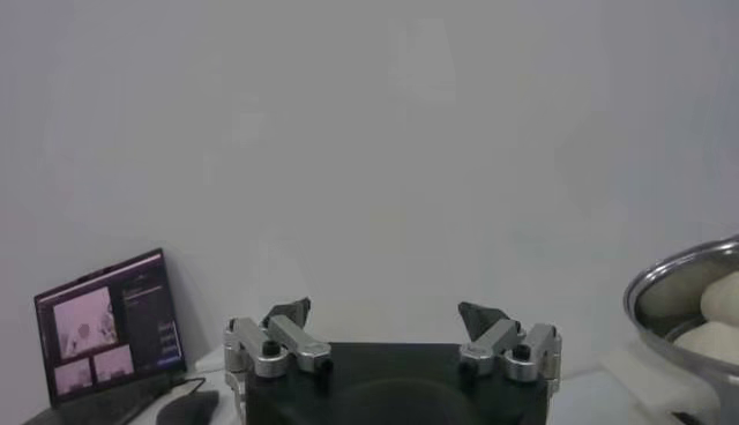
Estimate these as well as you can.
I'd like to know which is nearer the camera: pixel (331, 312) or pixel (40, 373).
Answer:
Pixel (331, 312).
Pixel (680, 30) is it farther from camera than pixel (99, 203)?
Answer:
No.
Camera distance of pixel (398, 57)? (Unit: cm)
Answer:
65.0 cm.
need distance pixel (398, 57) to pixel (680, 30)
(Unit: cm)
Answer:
42.0 cm.
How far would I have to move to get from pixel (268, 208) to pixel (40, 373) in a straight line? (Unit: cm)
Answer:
68.7 cm.
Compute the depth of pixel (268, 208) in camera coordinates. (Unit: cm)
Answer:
72.8 cm.
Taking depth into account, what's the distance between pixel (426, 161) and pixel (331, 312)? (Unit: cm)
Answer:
33.2 cm.
